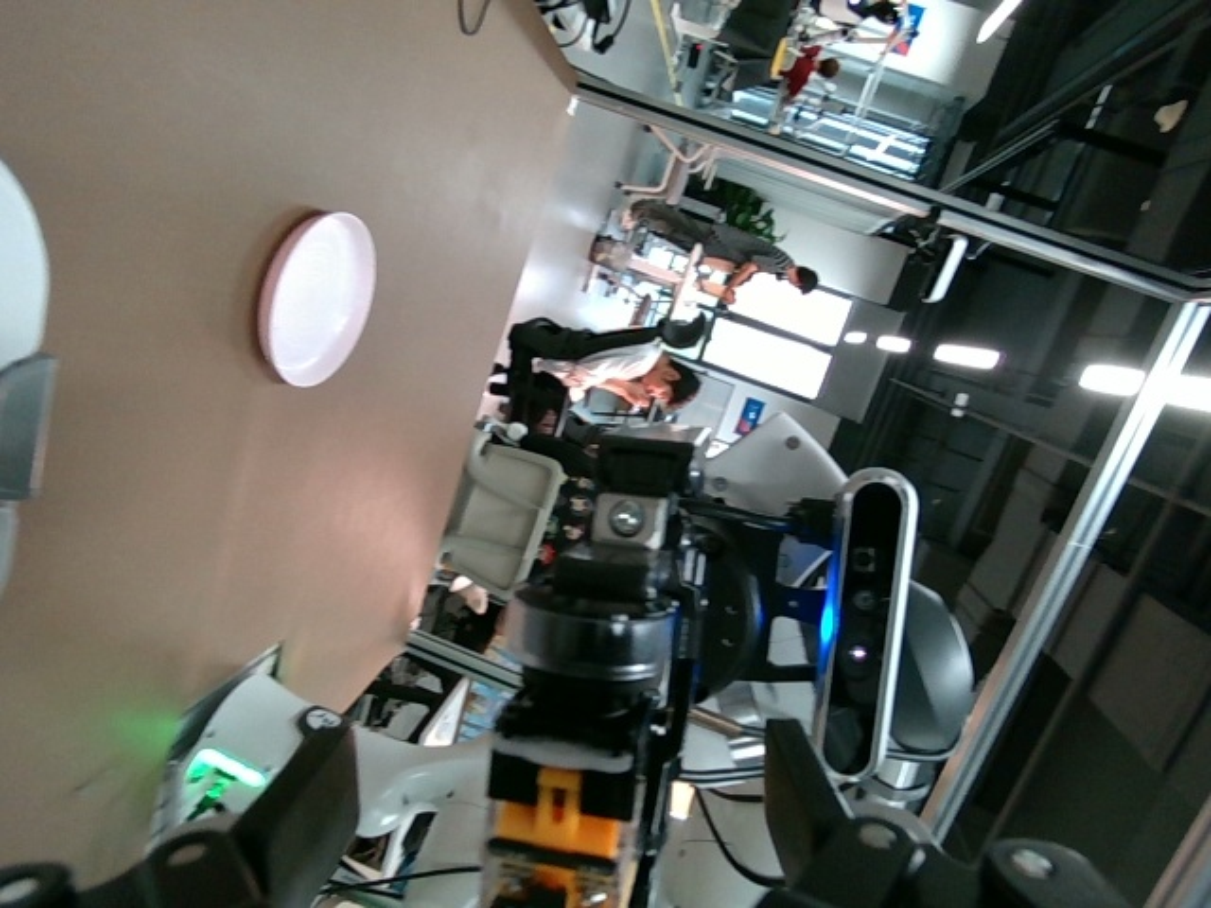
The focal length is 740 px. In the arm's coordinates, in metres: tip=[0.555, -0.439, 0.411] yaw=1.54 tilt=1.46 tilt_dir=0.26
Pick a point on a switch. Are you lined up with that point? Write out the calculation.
Switch: at (574, 804)
Where the gripper would land if lowered straight down: (565, 739)
Gap right in the picture ≈ -0.008 m
Gap up in the picture ≈ 0.021 m (as if seen from straight overhead; perspective puts the point's pixel below the landing spot)
Picture right, in the arm's axes = (cos(yaw), sin(yaw)) = (cos(1.54), sin(1.54)) = (0.031, 1.000)
Picture up, in the arm's axes = (-sin(yaw), cos(yaw)) = (-1.000, 0.031)
Move = gap right × picture right + gap up × picture up = -0.008 × (0.031, 1.000) + 0.021 × (-1.000, 0.031) = (-0.021, -0.007) m
Goal = tip + move = (0.555, -0.439) + (-0.021, -0.007) = (0.534, -0.446) m
Distance to move = √((-0.021)² + (-0.007)²) = 0.022 m
Lined up (within 0.02 m)? 0.022 ≥ 0.02, so no
